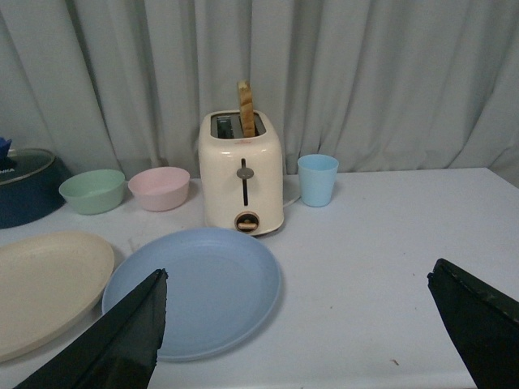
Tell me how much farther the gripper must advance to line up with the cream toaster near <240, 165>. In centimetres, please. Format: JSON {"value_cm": 35.5}
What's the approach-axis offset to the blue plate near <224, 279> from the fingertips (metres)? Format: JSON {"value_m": 0.264}
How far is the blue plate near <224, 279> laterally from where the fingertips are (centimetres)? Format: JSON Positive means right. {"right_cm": -6.0}
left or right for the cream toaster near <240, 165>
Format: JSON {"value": "left"}
